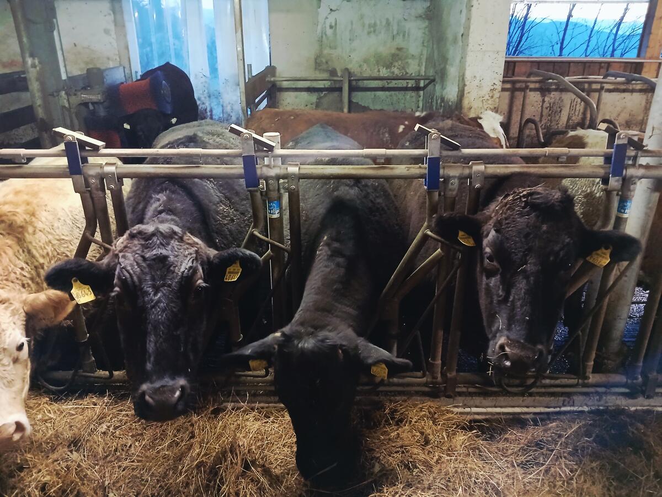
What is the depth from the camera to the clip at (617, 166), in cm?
185.3
